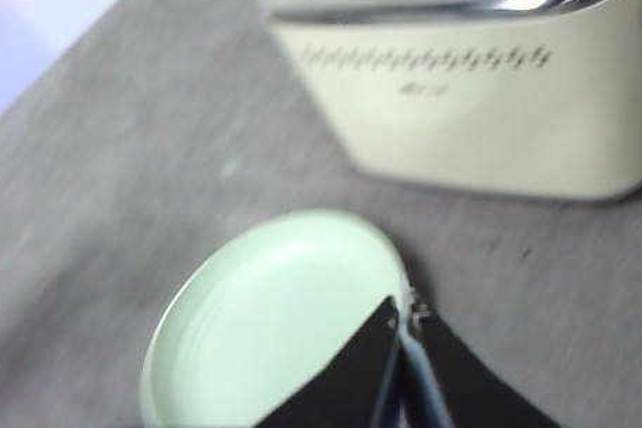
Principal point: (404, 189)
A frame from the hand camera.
Give the toaster's location relative to the fingertip point as (x, y, z) in cm; axes follow the camera with x right, y down, z forward.
=> (6.2, -8.8, 21.9)
